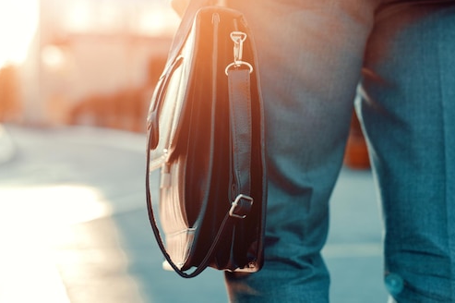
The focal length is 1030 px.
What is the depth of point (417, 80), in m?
1.332
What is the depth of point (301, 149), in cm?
128.8
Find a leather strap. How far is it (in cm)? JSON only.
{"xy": [241, 139], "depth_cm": 120.8}
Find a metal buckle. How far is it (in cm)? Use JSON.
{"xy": [238, 51], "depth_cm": 121.9}
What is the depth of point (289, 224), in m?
1.288
